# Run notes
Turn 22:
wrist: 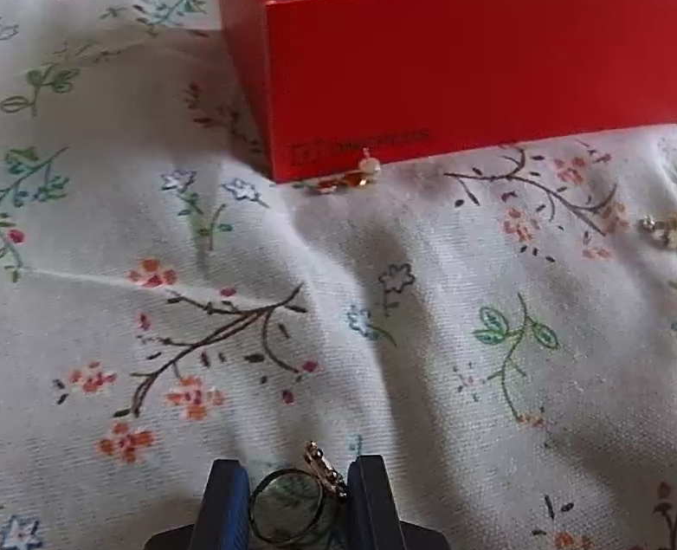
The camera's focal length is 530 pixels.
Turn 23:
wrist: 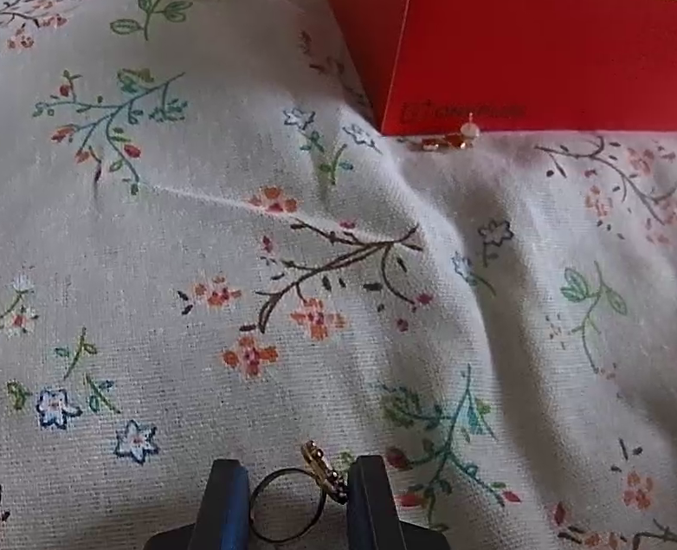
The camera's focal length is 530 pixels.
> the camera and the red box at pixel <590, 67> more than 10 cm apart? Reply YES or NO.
YES
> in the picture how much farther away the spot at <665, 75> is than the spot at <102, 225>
Depth difference is 3.6 cm.
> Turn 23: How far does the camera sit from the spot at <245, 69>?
The depth is 18.8 cm.
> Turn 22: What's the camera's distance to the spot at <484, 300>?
About 15.9 cm.
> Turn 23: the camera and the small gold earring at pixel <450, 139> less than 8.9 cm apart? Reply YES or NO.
NO
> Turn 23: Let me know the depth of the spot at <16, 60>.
I'd estimate 18.5 cm.
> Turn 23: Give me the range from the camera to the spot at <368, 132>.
Estimated at 18.2 cm.
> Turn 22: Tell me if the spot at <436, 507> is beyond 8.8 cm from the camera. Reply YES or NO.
YES
